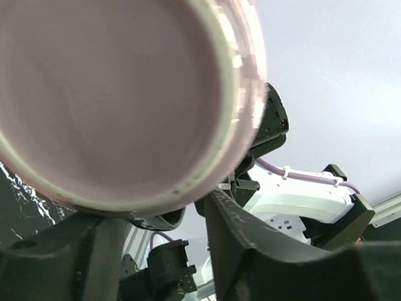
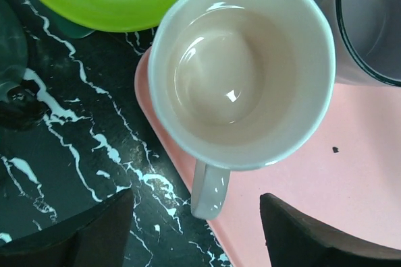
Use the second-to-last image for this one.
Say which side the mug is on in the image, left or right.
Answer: left
